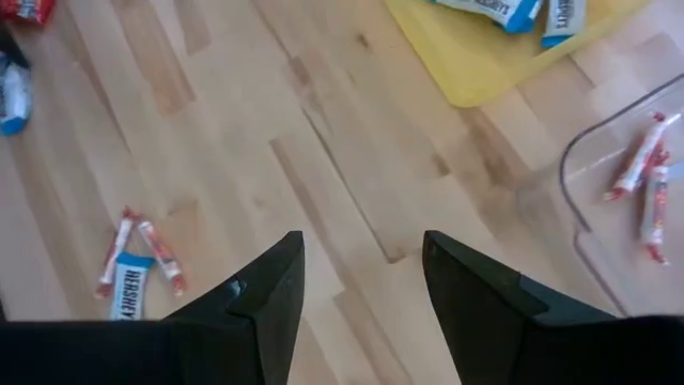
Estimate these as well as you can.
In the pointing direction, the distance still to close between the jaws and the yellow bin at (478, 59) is 24.2 centimetres.
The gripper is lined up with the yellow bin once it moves 11.5 centimetres to the right and 5.6 centimetres up.
